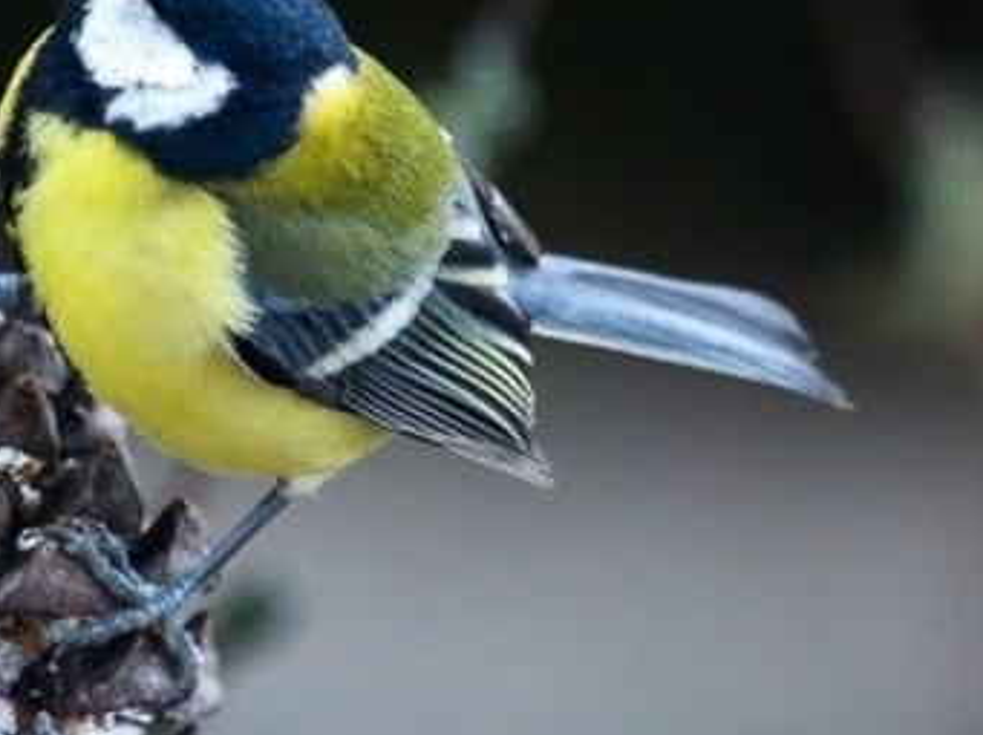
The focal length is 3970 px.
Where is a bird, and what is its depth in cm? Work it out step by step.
Location: (286, 237)
Opposite edges: (10, 82), (840, 402)
Size in pixels = √((840 - 10)² + (402 - 82)²) = 890 px
True size ≈ 10.8 cm
Distance from the camera = focal length · true size / size in pixels = 3970 · 10.8 / 890 = 48.2 cm
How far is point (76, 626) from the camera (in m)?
0.410
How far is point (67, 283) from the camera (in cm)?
45.6
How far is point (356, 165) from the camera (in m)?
0.503
